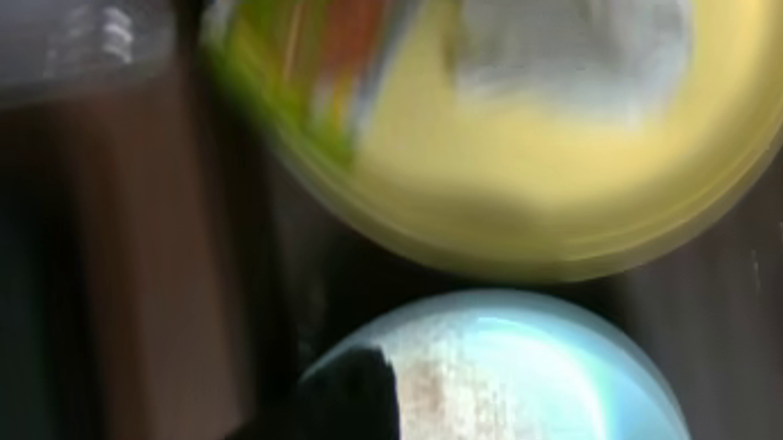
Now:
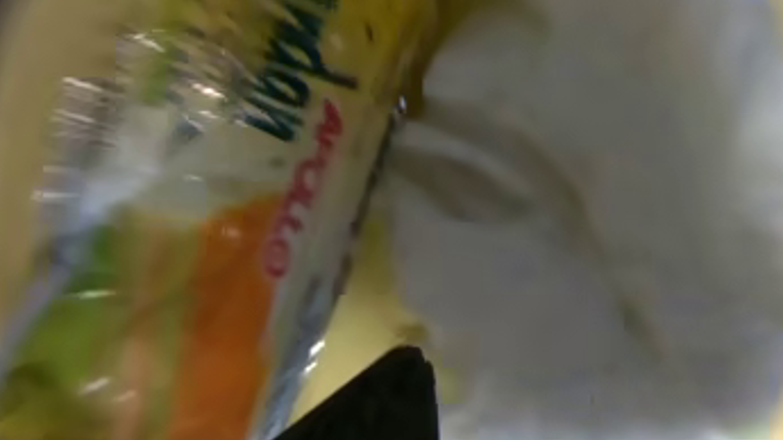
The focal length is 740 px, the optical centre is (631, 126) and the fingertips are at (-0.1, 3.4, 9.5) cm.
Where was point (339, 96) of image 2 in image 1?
out of view
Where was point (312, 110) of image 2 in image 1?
out of view
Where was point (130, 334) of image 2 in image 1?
[303, 7]
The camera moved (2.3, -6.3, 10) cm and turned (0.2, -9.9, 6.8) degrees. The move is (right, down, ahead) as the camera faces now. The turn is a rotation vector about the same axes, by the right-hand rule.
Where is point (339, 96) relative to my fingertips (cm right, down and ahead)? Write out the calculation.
In image 1: out of view, so can't triangulate
Depth ≈ 13.2 cm
Right of the camera = (x - centre x) × depth / focal length = (339 - 631) × 13.2 / 740 = -5.2 cm
Down from the camera = (y - centre y) × depth / focal length = (96 - 126) × 13.2 / 740 = -0.5 cm
Offset = (right, down, depth) - fingertips = (-5.2, -0.5, 13.2) - (-0.1, 3.4, 9.5) = (-5.1, -3.9, 3.7) cm
Between the fingers? no
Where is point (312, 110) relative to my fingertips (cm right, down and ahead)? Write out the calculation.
In image 1: out of view, so can't triangulate
Depth ≈ 13.2 cm
Right of the camera = (x - centre x) × depth / focal length = (312 - 631) × 13.2 / 740 = -5.7 cm
Down from the camera = (y - centre y) × depth / focal length = (110 - 126) × 13.2 / 740 = -0.3 cm
Offset = (right, down, depth) - fingertips = (-5.7, -0.3, 13.2) - (-0.1, 3.4, 9.5) = (-5.6, -3.7, 3.7) cm
Between the fingers? no
